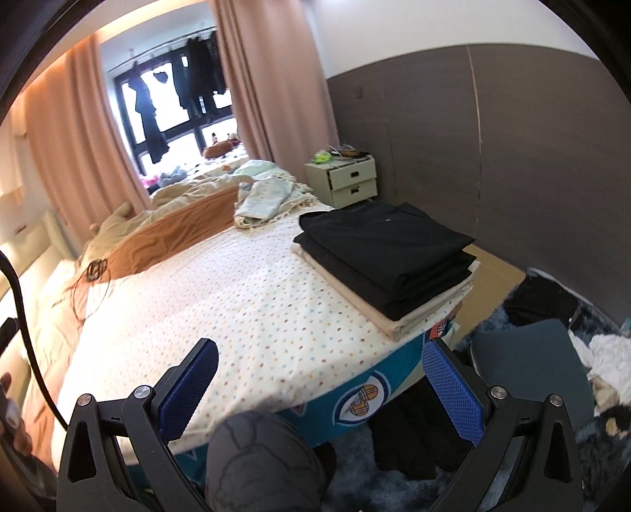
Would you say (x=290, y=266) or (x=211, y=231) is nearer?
(x=290, y=266)

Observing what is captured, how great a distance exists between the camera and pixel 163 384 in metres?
0.074

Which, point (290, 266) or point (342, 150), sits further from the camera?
point (342, 150)

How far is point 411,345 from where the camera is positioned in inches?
19.53

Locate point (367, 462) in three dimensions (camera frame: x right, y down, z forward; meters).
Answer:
(0.150, 0.578, 0.551)

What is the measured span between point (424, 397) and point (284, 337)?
0.526 metres

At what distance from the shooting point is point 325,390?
414 millimetres

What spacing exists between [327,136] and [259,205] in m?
1.307

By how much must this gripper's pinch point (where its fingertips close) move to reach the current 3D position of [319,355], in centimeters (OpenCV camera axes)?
(0.2, 12.1, 30.6)

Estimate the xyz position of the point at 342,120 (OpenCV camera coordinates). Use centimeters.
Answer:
(21.2, -132.4, 184.1)

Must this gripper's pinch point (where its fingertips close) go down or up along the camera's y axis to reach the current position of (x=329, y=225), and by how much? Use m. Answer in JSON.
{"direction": "up", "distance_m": 0.143}

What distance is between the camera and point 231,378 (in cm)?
42.1

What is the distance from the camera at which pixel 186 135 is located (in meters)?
2.139

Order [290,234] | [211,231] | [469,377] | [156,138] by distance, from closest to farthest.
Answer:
[469,377]
[290,234]
[211,231]
[156,138]

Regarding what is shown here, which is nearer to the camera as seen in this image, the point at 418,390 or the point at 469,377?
the point at 469,377

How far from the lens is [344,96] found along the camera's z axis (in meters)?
1.640

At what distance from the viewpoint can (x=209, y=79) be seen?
1.528 metres

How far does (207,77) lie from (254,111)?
753mm

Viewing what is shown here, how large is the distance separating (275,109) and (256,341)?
180.9 cm

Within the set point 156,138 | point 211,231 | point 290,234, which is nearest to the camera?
point 290,234

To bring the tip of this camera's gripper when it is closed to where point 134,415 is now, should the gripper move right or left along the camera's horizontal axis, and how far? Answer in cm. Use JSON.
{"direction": "left", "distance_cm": 6.3}

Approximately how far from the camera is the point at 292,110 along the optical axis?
1.652 metres

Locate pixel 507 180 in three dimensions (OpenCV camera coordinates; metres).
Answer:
(0.941, -0.450, 0.868)

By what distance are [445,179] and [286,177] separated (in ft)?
3.121

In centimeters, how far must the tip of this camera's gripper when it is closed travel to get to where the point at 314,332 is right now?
36.2

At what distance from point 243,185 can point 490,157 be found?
50.46 inches

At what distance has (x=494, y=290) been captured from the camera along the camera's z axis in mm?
945
